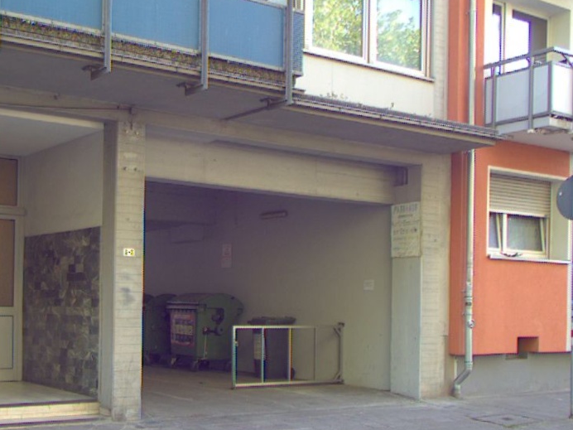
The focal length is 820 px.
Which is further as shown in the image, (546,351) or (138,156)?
(546,351)

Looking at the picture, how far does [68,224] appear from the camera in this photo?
393 inches

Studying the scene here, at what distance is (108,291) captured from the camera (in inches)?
362

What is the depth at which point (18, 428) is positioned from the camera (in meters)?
7.90

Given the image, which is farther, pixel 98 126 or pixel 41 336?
pixel 41 336

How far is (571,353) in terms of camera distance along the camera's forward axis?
50.7ft

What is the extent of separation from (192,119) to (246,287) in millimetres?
6245

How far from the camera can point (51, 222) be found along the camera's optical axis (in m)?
10.3

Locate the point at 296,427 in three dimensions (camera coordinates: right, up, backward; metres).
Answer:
(0.11, -2.33, -9.44)

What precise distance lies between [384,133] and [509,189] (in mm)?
3583

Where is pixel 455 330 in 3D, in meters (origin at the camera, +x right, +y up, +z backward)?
(2.46, -1.69, -13.00)

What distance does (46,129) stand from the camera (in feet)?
32.4

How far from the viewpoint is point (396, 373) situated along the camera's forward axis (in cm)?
1288

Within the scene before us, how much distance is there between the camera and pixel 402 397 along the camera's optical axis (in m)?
12.2

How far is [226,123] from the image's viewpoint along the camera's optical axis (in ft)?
34.3

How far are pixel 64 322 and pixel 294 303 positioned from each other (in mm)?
5688

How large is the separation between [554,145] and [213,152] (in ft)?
21.5

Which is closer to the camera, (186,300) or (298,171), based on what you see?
(298,171)

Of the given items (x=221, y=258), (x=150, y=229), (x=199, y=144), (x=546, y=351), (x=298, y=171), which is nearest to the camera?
(x=199, y=144)

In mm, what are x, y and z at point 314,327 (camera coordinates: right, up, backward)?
(446, -1879, -14419)

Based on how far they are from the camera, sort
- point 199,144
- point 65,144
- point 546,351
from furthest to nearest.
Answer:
point 546,351 → point 199,144 → point 65,144

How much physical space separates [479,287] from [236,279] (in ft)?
15.4

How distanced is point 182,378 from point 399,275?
367 cm
